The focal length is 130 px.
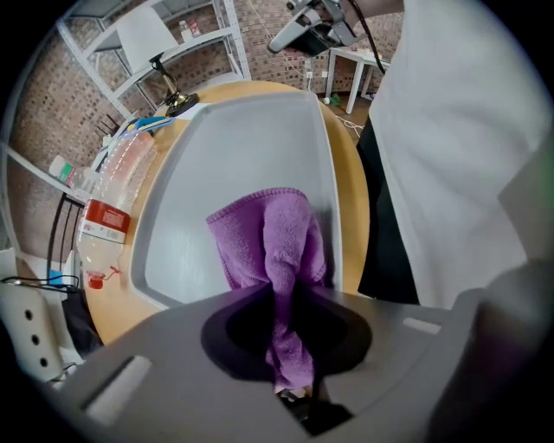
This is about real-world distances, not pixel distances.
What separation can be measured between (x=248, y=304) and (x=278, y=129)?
22.2 centimetres

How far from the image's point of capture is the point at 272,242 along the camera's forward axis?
0.096 meters

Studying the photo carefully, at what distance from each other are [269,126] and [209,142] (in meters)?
0.103

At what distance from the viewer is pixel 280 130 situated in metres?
0.178

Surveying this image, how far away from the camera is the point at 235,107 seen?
21.9cm

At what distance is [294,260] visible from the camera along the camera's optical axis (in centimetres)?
9.4

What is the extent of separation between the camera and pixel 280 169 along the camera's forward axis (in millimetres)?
154

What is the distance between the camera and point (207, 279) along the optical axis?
0.119 metres

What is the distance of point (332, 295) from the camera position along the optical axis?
0.070 meters

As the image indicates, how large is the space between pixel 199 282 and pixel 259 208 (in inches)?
4.06

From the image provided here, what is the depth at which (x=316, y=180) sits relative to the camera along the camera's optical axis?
0.145 m

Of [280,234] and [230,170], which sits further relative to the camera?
[230,170]

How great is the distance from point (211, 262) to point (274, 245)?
0.256 feet

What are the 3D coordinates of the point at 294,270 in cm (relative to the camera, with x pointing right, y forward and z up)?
(1.1, 9.4, -3.7)

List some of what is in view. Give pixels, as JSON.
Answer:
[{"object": "brick wall", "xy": [264, 42]}]

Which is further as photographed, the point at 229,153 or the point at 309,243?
the point at 229,153

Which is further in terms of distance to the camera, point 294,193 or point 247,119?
point 247,119

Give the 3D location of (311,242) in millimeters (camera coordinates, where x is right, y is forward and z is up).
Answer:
(25, 103, -18)
